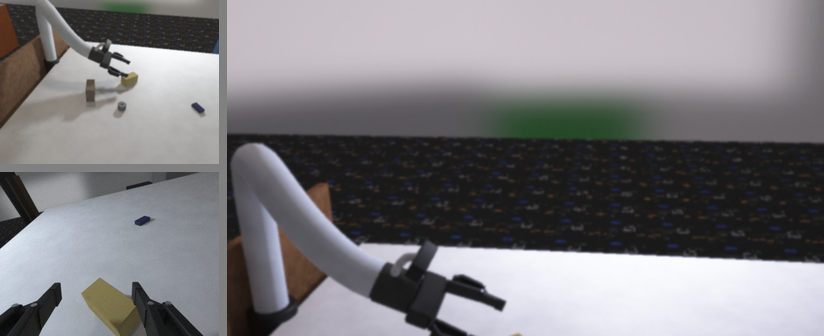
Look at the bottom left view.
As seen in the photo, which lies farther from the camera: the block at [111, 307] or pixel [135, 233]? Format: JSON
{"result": "pixel [135, 233]"}
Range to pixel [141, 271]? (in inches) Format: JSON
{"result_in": 10.0}
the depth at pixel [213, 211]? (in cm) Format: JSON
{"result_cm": 38.9}
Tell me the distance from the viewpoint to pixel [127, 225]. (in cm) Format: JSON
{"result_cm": 43.5}
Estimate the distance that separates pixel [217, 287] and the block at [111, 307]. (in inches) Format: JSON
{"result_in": 6.7}
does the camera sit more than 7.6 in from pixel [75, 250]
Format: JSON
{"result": true}
